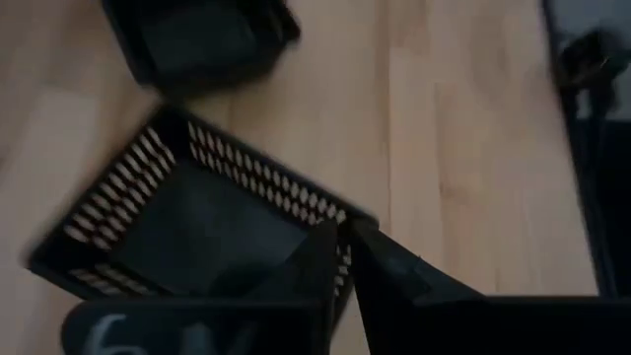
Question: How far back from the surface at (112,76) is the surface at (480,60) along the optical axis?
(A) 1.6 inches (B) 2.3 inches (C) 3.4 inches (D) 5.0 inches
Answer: (D)

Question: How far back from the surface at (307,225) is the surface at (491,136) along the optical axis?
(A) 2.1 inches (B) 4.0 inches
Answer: (B)

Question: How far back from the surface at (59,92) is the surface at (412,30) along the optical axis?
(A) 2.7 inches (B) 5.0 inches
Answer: (B)

